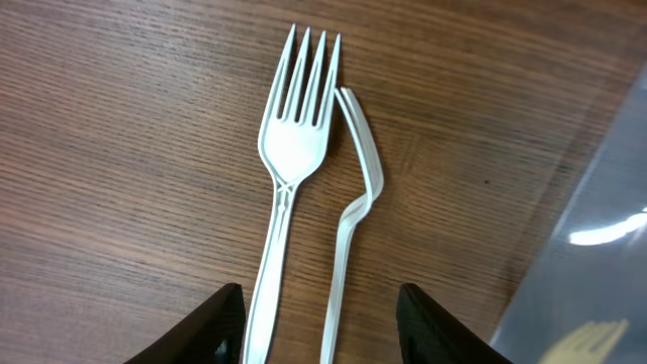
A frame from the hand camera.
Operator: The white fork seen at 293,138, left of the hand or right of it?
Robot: Left
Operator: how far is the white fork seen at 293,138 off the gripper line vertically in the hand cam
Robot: Up by 1.1 inches
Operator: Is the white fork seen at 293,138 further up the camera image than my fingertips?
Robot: Yes
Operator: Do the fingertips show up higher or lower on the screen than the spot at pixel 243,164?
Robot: Lower
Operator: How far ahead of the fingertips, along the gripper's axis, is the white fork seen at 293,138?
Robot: 2.4 inches
